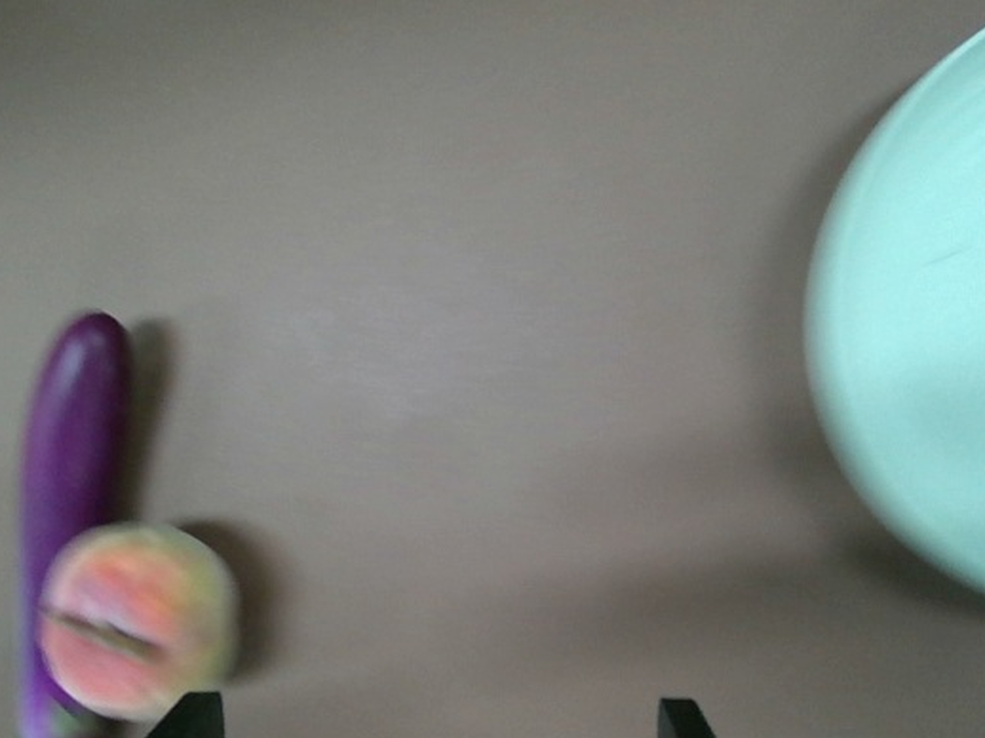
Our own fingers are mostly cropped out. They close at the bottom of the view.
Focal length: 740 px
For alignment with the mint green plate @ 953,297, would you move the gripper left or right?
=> Right, no doubt.
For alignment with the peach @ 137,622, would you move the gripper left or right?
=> Left, no doubt.
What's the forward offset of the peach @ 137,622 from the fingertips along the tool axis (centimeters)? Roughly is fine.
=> Approx. 14 cm.
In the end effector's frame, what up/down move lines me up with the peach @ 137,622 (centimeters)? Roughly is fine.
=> In the gripper's own frame, the vertical correction needed to align with the peach @ 137,622 is 3 cm down.
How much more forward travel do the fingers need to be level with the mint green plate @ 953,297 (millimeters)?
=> 128 mm from the fingertips.
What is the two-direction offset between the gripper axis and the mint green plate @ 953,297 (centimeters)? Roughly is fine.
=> You'd move 19 cm to the right and 10 cm up.
